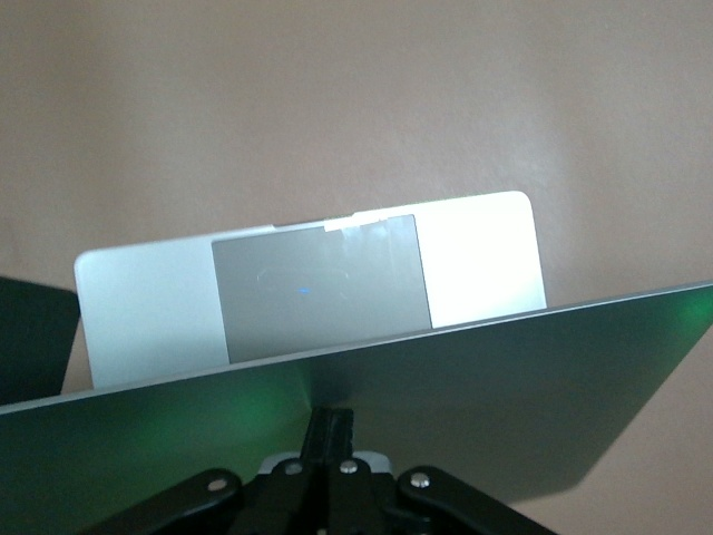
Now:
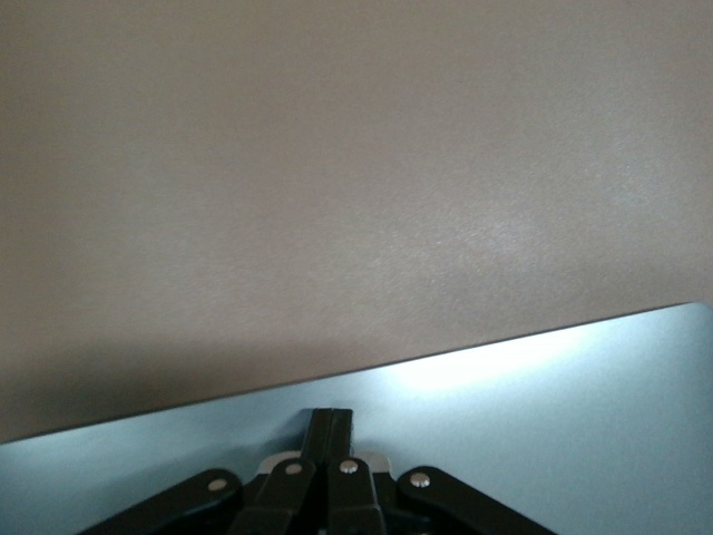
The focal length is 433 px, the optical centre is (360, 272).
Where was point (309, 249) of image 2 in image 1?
[271, 145]
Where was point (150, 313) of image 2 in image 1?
[171, 181]
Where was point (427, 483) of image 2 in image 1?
on the gripper
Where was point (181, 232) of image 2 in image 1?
[189, 132]
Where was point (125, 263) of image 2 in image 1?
[155, 150]
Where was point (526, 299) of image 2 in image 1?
[411, 184]
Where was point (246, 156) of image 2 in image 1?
[232, 84]
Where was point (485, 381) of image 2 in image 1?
[379, 232]
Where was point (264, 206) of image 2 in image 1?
[243, 117]
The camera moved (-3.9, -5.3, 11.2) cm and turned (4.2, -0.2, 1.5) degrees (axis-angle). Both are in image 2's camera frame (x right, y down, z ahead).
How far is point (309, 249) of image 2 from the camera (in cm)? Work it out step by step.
In image 1: (271, 145)
Lens distortion: small
Corrected for the turn = (271, 145) rotated by (-4.2, 0.2, -1.5) degrees = (271, 181)
Shift in y = 181 − 249 = -68 px
Pixels from centre = 181 − 272 = -91 px
Depth = (focal length × move down − pixels from centre × move ahead) / shift = (433 × (-5.3) − (-91) × 11.2) / (-68) = (-2294.9 − (-1019.2)) / (-68) = -1275.7 / (-68) = 18.8 cm
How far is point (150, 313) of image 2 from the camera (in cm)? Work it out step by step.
In image 1: (171, 181)
Lens distortion: small
Corrected for the turn = (171, 181) rotated by (-4.2, 0.2, -1.5) degrees = (173, 219)
Shift in y = 219 − 313 = -94 px
Pixels from centre = 219 − 272 = -53 px
Depth = (focal length × move down − pixels from centre × move ahead) / shift = (433 × (-5.3) − (-53) × 11.2) / (-94) = (-2294.9 − (-593.6)) / (-94) = -1701.3 / (-94) = 18.1 cm
